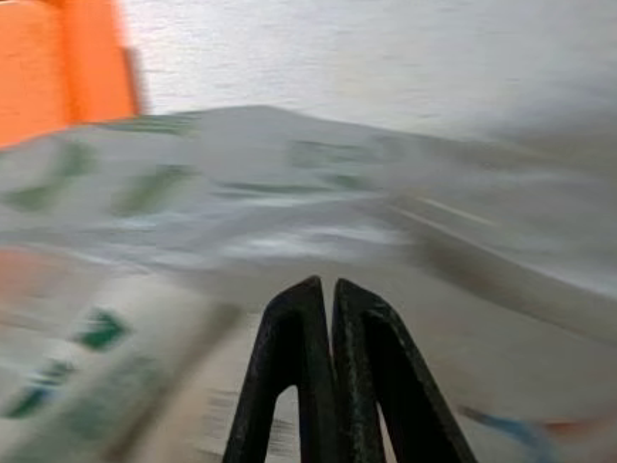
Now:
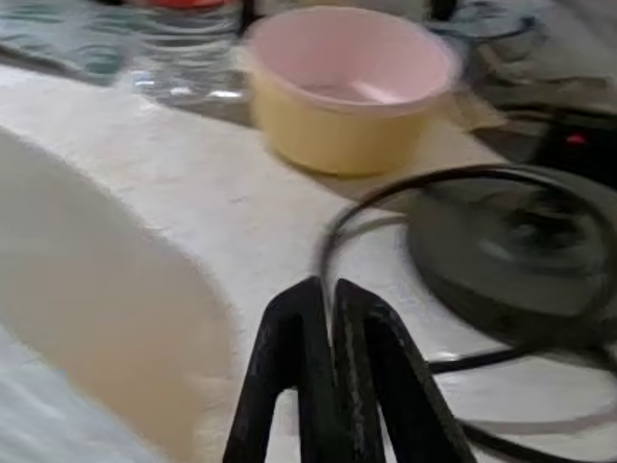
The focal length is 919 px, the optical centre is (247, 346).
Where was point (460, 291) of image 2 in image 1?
out of view
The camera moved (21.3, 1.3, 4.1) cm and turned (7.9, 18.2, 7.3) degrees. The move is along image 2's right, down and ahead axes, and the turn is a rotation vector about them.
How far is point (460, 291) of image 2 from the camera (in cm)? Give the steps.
In image 1: out of view, so can't triangulate
Depth ≈ 45.9 cm
